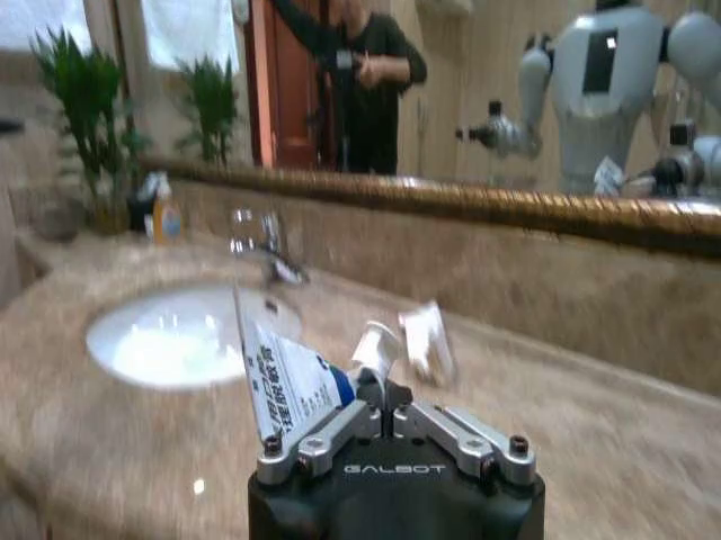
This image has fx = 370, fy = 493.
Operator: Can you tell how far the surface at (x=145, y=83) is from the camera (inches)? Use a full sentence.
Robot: The surface at (x=145, y=83) is at a depth of 58.7 in.
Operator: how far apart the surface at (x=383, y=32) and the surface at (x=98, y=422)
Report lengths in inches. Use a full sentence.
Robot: The actual distance between the surface at (x=383, y=32) and the surface at (x=98, y=422) is close to 68.9 in.
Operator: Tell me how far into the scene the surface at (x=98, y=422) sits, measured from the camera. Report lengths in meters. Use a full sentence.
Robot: The surface at (x=98, y=422) lies at roughly 0.441 m from the camera.
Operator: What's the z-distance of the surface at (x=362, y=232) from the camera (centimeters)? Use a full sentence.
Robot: Seen from the camera, the surface at (x=362, y=232) lies at a depth of 77.3 cm.
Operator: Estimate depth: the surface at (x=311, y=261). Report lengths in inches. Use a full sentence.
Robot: The surface at (x=311, y=261) is at a depth of 35.0 in.
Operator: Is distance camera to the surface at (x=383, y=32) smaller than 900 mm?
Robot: No
